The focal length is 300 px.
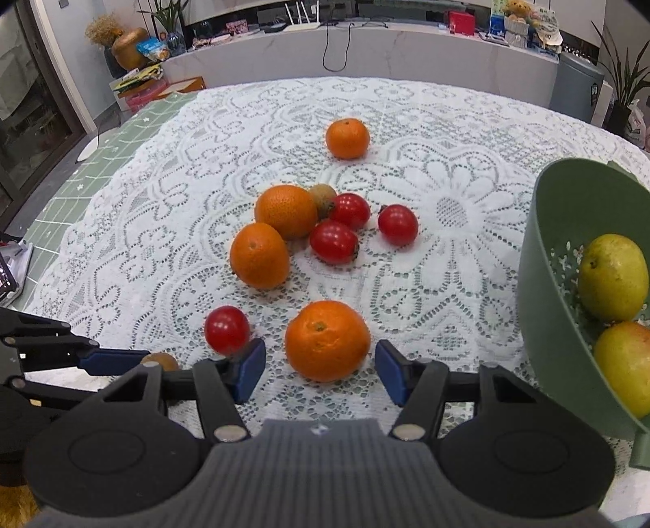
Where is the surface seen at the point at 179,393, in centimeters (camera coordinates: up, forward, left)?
(-3.9, 8.5, 4.5)

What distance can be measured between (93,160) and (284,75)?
1.417m

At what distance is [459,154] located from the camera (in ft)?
0.924

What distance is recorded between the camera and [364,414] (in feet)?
0.522

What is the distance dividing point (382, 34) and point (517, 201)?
1459 millimetres

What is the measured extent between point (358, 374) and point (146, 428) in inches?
5.50

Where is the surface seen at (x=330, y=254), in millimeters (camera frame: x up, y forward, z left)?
(13, 206, -7)

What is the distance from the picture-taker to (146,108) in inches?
20.99

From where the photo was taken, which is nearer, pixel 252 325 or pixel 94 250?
pixel 252 325

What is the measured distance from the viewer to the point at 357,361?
0.511 ft

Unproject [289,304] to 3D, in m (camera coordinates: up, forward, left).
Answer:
(-0.021, 0.208, 0.021)

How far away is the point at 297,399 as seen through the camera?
169mm

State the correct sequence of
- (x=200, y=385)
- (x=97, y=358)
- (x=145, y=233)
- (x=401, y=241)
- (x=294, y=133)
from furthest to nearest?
(x=294, y=133) > (x=145, y=233) > (x=401, y=241) > (x=97, y=358) > (x=200, y=385)

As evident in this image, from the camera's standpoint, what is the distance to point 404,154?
0.953 feet

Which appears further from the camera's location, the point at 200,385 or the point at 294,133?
the point at 294,133

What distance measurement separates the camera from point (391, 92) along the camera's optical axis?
0.386m

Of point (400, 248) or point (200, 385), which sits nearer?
point (200, 385)

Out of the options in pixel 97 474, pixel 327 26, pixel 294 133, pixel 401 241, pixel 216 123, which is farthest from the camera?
pixel 327 26

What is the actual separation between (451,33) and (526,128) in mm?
1327

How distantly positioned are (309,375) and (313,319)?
0.102 ft

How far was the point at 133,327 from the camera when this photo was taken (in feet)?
0.695

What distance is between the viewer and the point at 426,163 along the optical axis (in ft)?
0.909

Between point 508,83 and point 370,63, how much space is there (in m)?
0.746
